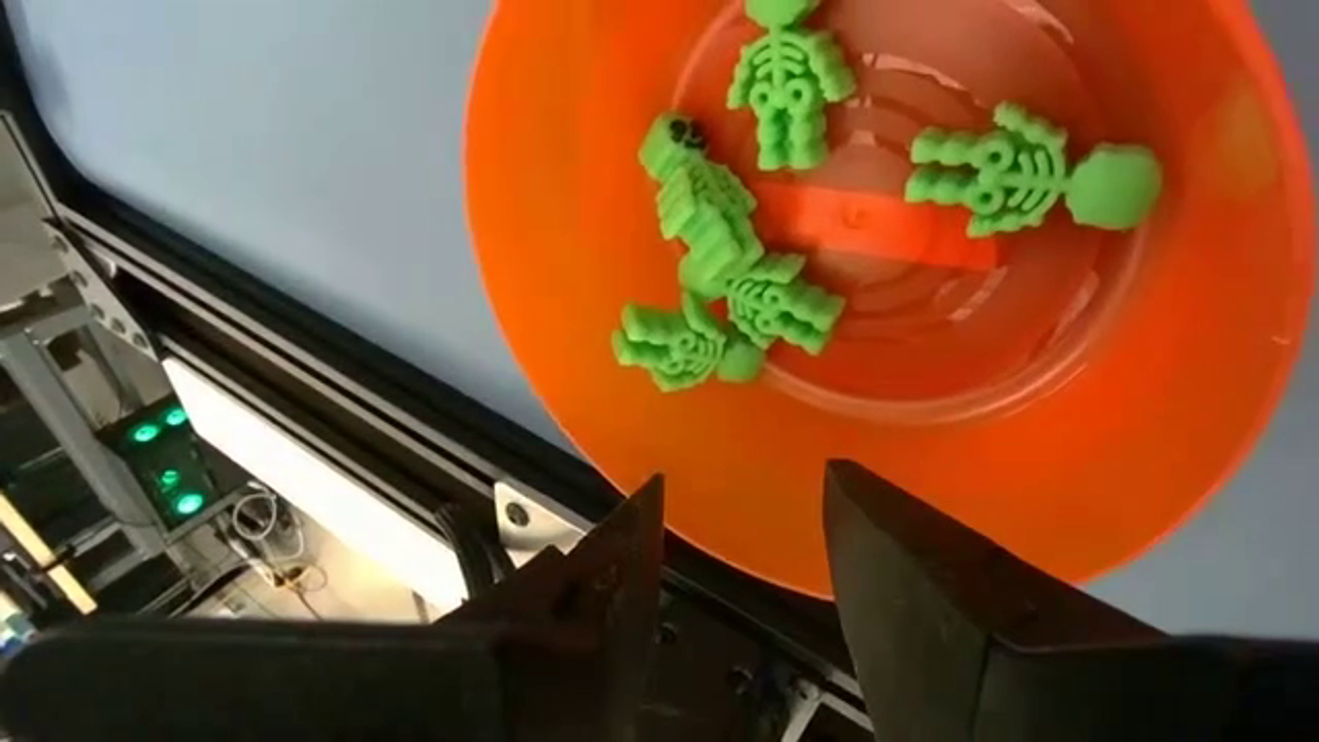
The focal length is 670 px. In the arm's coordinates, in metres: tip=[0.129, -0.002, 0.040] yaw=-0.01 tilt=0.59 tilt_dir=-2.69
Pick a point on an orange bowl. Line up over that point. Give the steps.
Orange bowl: pixel (1155, 413)
Spot straight below the gripper: (827, 357)
Error right in the picture: about 0.054 m
Error up in the picture: about 0.020 m, ignoring height (the point only appears below the landing spot because of the viewpoint)
Picture right, in the arm's axes = (cos(yaw), sin(yaw)) = (cos(-0.01), sin(-0.01)) = (1.000, -0.010)
Picture up, in the arm's axes = (-sin(yaw), cos(yaw)) = (0.010, 1.000)
Move = error right * picture right + error up * picture up = 0.054 * (1.000, -0.010) + 0.020 * (0.010, 1.000) = (0.054, 0.019) m
New position = tip + move = (0.129, -0.002) + (0.054, 0.019) = (0.183, 0.017) m
Length of the move = sqrt(0.054^2 + 0.019^2) = 0.057 m
Already lined up (within 0.02 m)? 0.057 >= 0.02, so no
